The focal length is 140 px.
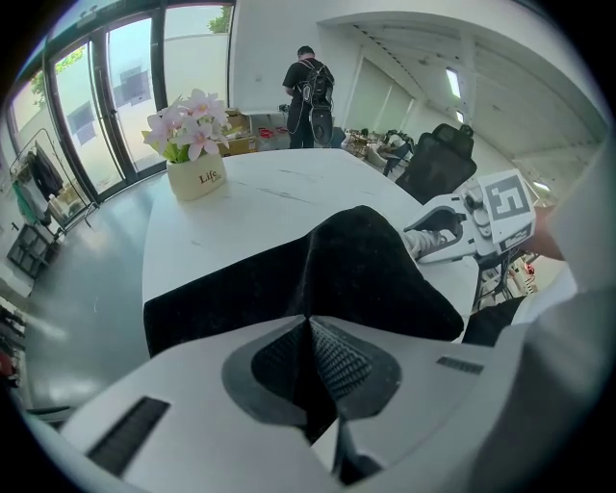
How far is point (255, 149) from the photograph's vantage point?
4.992ft

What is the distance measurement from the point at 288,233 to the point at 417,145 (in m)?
1.414

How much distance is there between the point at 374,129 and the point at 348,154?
453.3 centimetres

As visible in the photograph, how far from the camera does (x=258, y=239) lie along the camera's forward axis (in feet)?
0.714

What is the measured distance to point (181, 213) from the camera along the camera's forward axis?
223mm

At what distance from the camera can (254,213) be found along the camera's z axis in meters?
0.251

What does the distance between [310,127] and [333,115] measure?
5.239 ft

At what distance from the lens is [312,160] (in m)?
0.444

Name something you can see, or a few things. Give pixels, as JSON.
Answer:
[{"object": "black bag", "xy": [370, 271]}]

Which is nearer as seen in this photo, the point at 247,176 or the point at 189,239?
the point at 189,239

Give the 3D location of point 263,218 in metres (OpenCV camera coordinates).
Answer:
(-0.077, -0.044, 0.247)

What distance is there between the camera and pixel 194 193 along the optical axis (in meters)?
0.240

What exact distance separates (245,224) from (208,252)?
0.075 meters

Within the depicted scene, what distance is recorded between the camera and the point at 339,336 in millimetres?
77

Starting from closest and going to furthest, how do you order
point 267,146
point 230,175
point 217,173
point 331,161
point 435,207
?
point 435,207
point 217,173
point 230,175
point 331,161
point 267,146

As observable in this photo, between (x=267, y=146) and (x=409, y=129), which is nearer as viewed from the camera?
(x=267, y=146)

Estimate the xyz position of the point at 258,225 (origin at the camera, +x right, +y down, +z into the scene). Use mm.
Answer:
(-81, -29, 234)

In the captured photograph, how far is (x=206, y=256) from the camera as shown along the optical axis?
18.4 cm
